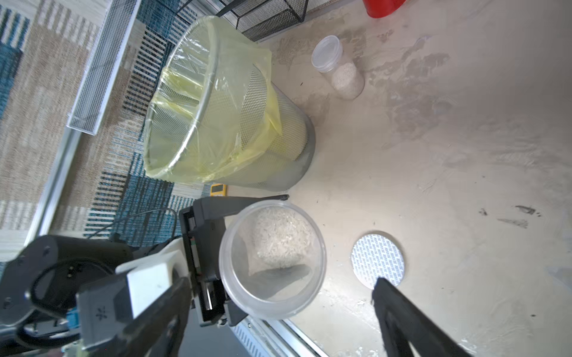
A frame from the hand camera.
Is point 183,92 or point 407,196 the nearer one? Point 407,196.
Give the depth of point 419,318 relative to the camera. 6.9 centimeters.
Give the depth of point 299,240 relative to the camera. 12.8 centimeters.
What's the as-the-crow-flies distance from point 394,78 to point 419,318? 41.8 centimeters.
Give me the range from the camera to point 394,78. 38.3 centimeters.
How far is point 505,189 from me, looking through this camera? 26.0 centimeters.
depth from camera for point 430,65 34.7 centimeters.
